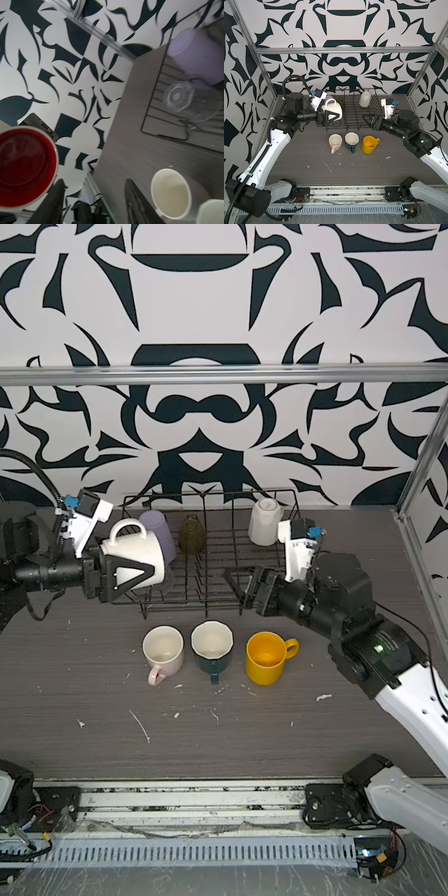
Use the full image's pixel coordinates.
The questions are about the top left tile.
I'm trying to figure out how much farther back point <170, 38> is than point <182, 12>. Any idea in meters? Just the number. 0.084
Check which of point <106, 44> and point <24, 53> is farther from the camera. point <106, 44>
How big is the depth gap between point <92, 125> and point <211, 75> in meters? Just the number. 0.464
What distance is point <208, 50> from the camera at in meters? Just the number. 0.283
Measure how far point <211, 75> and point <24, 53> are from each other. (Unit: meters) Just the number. 0.723
